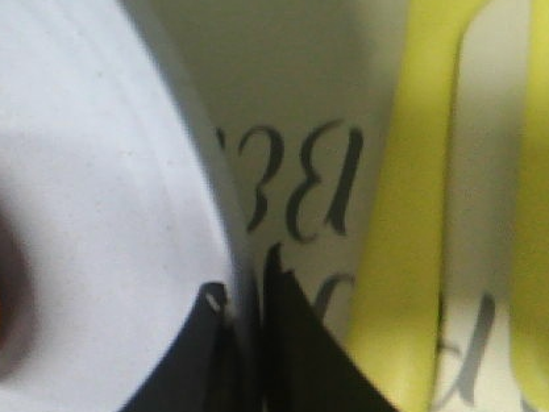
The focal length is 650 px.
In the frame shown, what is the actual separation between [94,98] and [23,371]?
7.8 centimetres

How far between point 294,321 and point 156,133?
4.9 centimetres

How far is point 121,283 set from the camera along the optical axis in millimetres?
144

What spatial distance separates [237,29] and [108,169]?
0.202ft

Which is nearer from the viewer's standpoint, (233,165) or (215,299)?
(215,299)

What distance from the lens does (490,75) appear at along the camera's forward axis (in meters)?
0.146

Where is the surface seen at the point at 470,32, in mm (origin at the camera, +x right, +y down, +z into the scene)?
(44, -39, 146)

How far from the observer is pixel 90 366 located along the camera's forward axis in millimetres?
155

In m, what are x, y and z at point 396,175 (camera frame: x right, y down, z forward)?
(0.029, -0.007, 0.155)

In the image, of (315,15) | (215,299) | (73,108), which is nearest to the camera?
(215,299)

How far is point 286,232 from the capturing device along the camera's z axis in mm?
175

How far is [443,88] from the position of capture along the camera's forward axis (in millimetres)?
149

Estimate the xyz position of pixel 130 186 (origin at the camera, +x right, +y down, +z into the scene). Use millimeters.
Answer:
(-30, -4, 135)

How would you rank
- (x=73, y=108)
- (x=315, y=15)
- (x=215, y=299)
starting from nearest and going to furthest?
(x=215, y=299)
(x=73, y=108)
(x=315, y=15)

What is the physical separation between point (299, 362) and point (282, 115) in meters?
0.096

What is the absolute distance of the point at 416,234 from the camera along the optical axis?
155mm

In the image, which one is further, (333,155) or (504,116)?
(333,155)

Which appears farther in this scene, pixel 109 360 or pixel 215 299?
pixel 109 360

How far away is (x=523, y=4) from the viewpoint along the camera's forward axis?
14.0 centimetres

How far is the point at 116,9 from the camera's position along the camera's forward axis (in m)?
0.120

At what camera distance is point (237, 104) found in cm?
17.7

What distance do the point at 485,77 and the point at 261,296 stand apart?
7.5 cm

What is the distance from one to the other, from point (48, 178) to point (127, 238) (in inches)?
0.94
